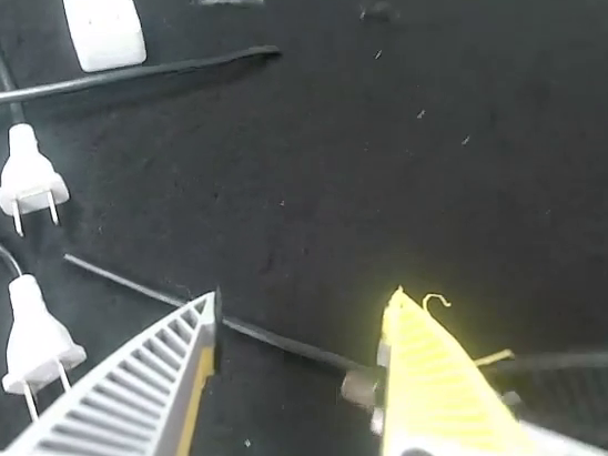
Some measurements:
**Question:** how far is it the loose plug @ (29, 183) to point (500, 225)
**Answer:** about 19.0 cm

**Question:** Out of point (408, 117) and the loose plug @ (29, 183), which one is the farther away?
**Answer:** point (408, 117)

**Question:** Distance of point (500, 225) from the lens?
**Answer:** about 21.8 cm

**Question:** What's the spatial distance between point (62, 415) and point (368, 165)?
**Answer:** about 17.0 cm

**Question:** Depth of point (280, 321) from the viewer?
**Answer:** about 18.9 cm

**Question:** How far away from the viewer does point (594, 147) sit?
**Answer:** about 24.3 cm

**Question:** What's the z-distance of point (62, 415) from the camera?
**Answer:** about 8.0 cm

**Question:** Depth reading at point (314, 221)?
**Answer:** about 20.9 cm

